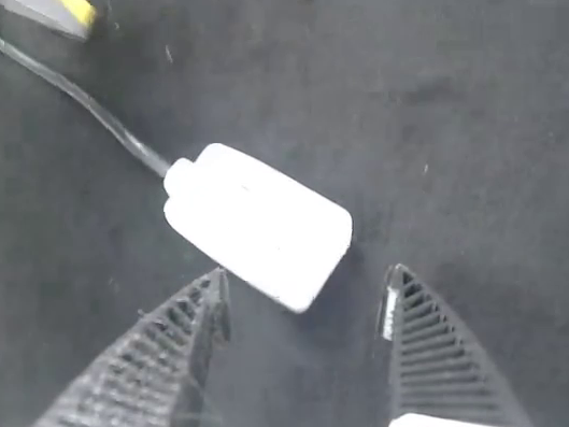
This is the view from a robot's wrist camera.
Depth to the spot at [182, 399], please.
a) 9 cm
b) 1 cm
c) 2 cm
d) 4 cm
a
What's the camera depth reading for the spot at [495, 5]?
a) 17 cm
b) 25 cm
a
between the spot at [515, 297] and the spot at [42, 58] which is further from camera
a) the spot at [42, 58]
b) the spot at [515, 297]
a
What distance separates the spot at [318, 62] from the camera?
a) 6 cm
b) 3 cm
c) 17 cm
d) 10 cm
c
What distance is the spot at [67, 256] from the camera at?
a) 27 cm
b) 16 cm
b
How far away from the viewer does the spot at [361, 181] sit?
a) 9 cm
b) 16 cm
b
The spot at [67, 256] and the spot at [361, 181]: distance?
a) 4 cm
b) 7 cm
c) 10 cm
c
